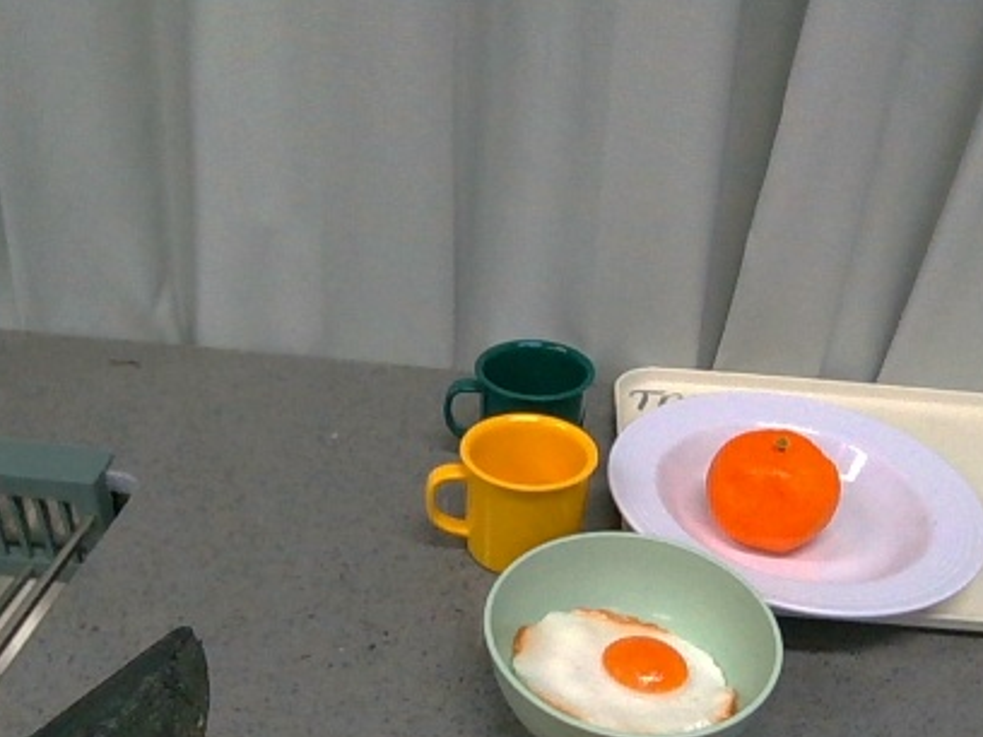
required lateral move for the bowl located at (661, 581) ... right
